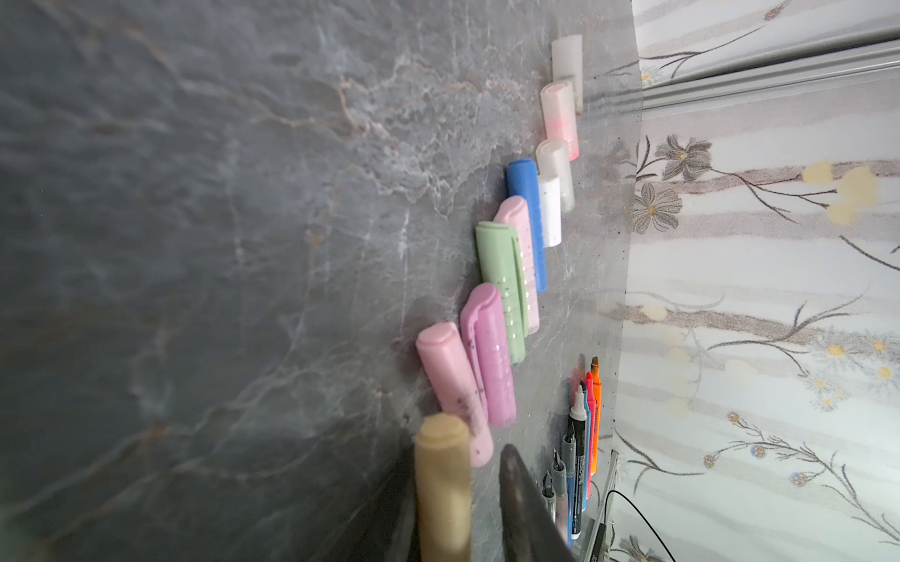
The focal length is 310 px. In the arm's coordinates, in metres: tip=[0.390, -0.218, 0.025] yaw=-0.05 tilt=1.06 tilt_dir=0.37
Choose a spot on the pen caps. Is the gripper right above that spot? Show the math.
Pen caps: pixel (487, 350)
Going straight down, the gripper lands at: (427, 443)
Gap right in the picture ≈ 0.024 m
Gap up in the picture ≈ 0.023 m
Picture right, in the arm's axes = (cos(yaw), sin(yaw)) = (cos(-0.05), sin(-0.05)) = (0.999, -0.050)
Picture up, in the arm's axes = (-sin(yaw), cos(yaw)) = (0.050, 0.999)
Move = gap right · picture right + gap up · picture up = 0.024 · (0.999, -0.050) + 0.023 · (0.050, 0.999) = (0.025, 0.022) m
Target = tip + move = (0.390, -0.218) + (0.025, 0.022) = (0.415, -0.196) m
Distance to move = √(0.025² + 0.022²) = 0.033 m
Lined up (within 0.02 m)? 0.033 ≥ 0.02, so no
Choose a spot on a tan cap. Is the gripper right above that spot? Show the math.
Tan cap: pixel (443, 486)
Going straight down, the gripper lands at: (427, 443)
Gap right in the picture ≈ -0.022 m (as if seen from straight overhead; perspective puts the point's pixel right of the landing spot)
Gap up in the picture ≈ 0.009 m (as if seen from straight overhead; perspective puts the point's pixel below the landing spot)
Picture right, in the arm's axes = (cos(yaw), sin(yaw)) = (cos(-0.05), sin(-0.05)) = (0.999, -0.050)
Picture up, in the arm's axes = (-sin(yaw), cos(yaw)) = (0.050, 0.999)
Move = gap right · picture right + gap up · picture up = -0.022 · (0.999, -0.050) + 0.009 · (0.050, 0.999) = (-0.022, 0.010) m
Target = tip + move = (0.390, -0.218) + (-0.022, 0.010) = (0.368, -0.208) m
Distance to move = √((-0.022)² + 0.010²) = 0.024 m
Lined up (within 0.02 m)? 0.024 ≥ 0.02, so no
